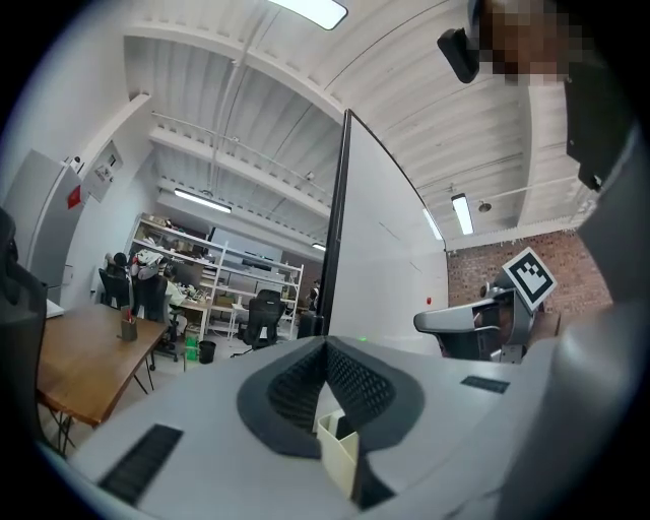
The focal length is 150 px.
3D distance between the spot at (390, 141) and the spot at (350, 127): 6 feet
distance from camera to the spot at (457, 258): 10 feet
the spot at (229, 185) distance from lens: 9 feet
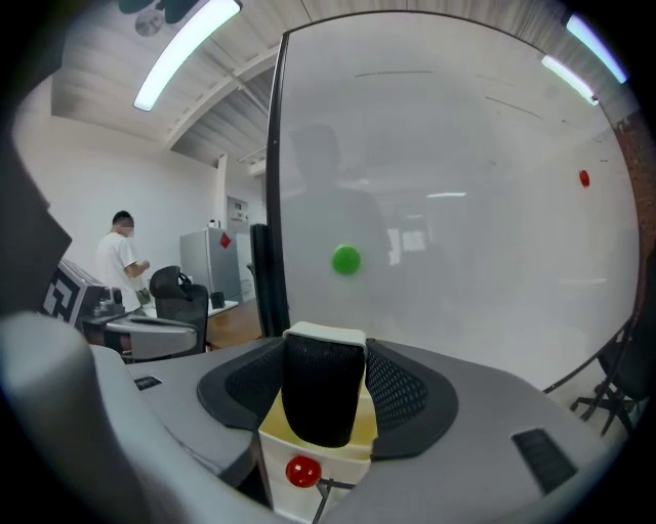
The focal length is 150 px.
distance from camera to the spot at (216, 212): 8 feet
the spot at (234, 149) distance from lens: 7 feet
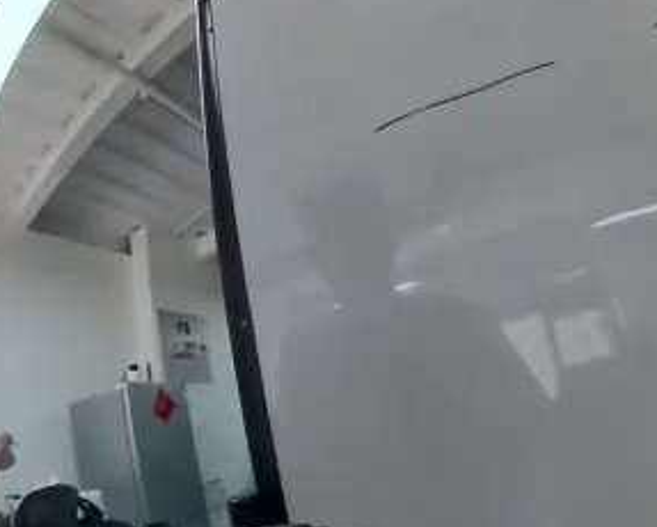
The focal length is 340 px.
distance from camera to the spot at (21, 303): 7 feet
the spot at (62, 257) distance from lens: 8 feet
